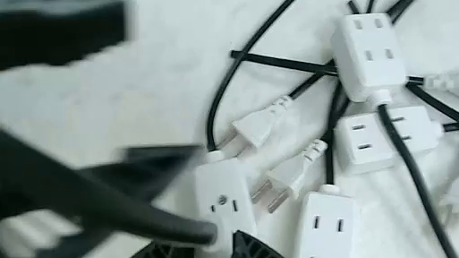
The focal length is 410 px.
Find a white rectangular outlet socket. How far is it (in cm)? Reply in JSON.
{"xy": [219, 184], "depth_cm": 24.2}
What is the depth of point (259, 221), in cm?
23.8
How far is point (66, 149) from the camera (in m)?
0.28
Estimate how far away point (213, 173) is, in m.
0.24
